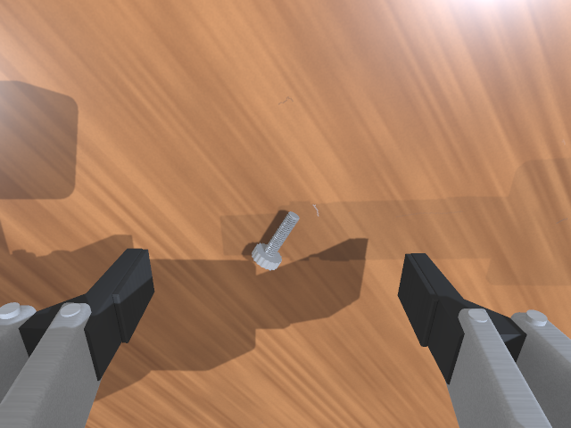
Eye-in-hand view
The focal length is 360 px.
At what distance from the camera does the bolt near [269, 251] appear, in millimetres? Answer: Roughly 143 millimetres.
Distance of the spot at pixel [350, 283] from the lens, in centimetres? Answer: It's about 16.1 centimetres away.
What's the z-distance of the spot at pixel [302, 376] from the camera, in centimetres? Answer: Somewhere near 18.7 centimetres.
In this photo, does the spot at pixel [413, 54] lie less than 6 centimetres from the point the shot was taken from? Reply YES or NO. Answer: NO
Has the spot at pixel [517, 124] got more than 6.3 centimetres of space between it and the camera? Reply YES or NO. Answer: YES
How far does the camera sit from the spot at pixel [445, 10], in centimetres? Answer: Its depth is about 11.5 centimetres.
